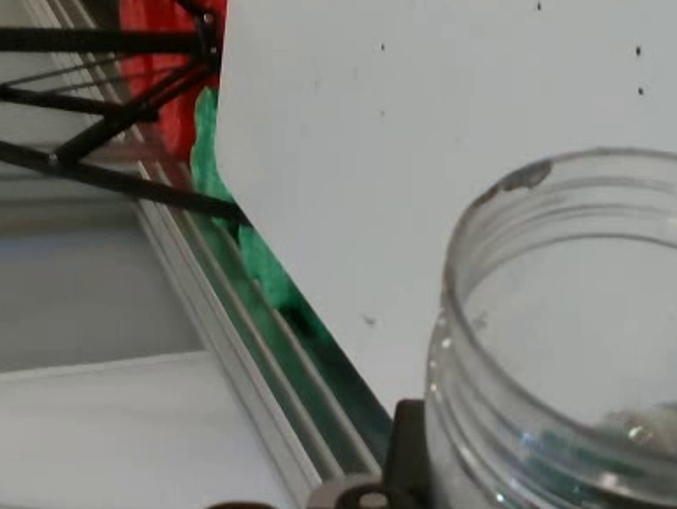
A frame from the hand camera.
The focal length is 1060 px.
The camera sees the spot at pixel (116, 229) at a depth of 115.4 centimeters.
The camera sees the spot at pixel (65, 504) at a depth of 79.9 centimeters.
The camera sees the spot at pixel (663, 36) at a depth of 38.5 centimeters.
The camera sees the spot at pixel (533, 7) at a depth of 45.6 centimeters.
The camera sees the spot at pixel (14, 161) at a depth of 82.3 centimeters.
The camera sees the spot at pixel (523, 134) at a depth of 46.9 centimeters.
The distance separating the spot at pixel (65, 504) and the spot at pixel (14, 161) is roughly 26.0 centimeters.
